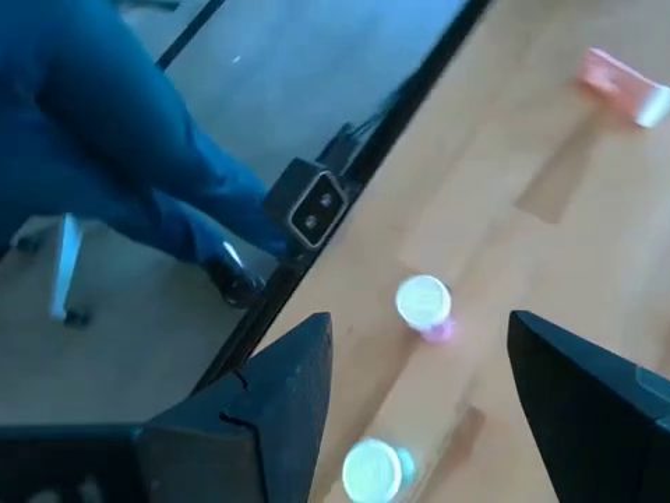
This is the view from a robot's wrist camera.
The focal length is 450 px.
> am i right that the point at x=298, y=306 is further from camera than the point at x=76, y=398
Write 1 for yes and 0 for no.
0
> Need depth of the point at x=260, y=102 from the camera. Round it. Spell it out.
One hundred fifty-six centimetres.
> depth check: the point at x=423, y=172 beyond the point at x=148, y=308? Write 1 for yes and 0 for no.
0
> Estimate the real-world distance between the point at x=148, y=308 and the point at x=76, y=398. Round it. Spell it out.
Thirty-one centimetres.
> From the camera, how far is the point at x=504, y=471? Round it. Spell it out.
Twenty-four centimetres.
